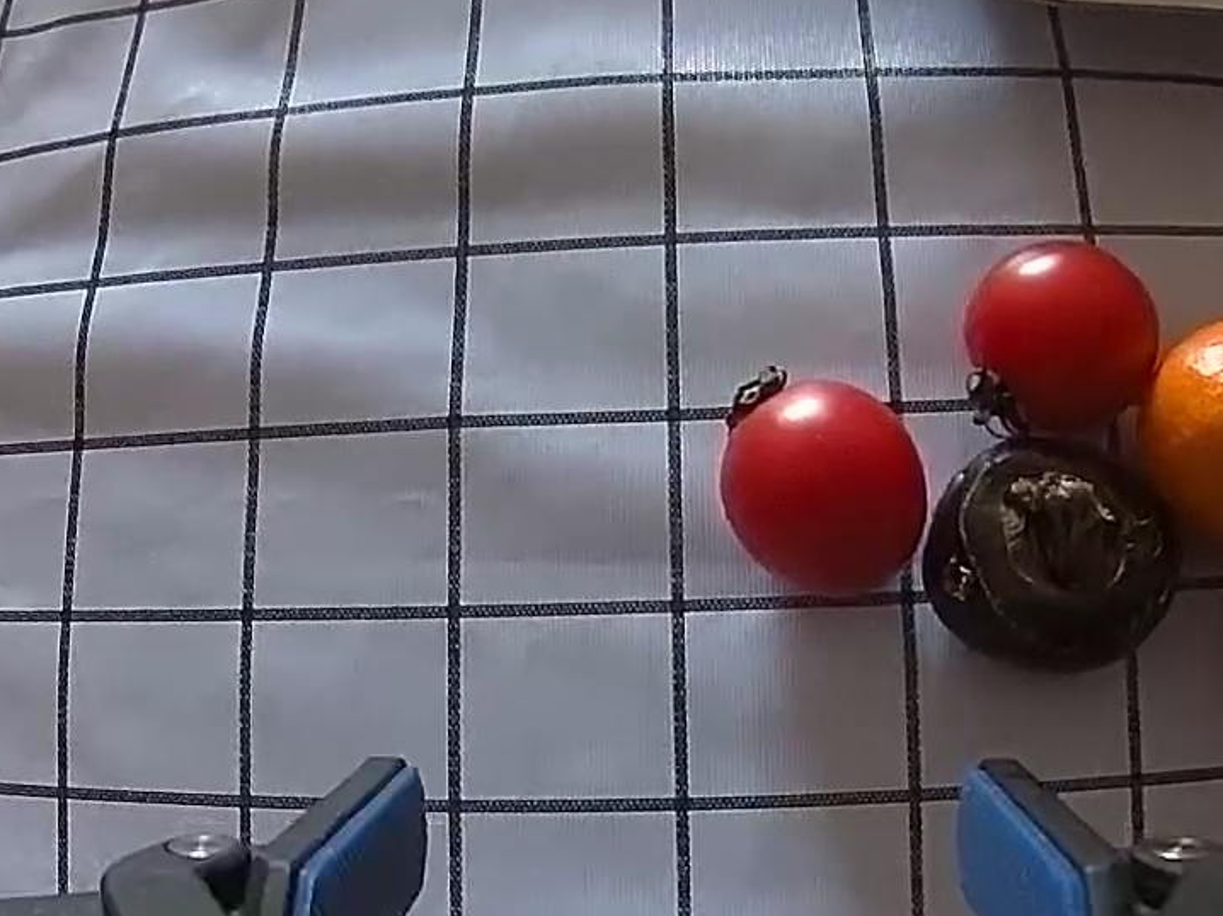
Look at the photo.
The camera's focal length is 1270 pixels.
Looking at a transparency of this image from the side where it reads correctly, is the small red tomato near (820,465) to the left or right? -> right
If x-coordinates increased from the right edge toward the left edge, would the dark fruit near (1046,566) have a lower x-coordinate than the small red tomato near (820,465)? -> yes
